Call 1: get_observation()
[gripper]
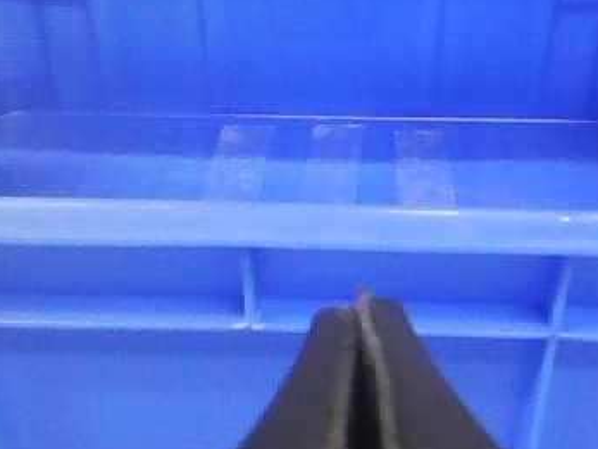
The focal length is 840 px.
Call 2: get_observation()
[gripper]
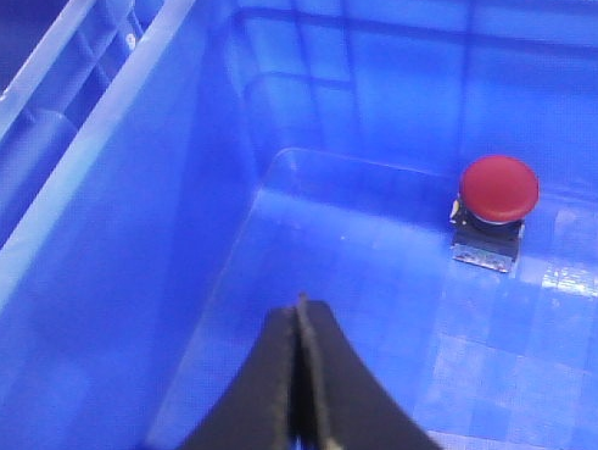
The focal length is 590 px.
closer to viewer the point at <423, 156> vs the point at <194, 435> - the point at <194, 435>
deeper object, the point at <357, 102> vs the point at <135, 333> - the point at <357, 102>
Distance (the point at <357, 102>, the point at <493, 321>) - 14.5 cm
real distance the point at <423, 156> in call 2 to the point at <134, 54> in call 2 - 18.7 cm
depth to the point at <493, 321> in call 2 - 33.4 cm
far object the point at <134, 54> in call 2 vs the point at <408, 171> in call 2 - the point at <408, 171> in call 2
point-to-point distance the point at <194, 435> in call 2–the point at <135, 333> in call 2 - 23.5 cm
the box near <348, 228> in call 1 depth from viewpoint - 17.0 cm
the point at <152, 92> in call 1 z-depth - 48.9 cm
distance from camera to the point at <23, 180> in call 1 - 45.7 cm
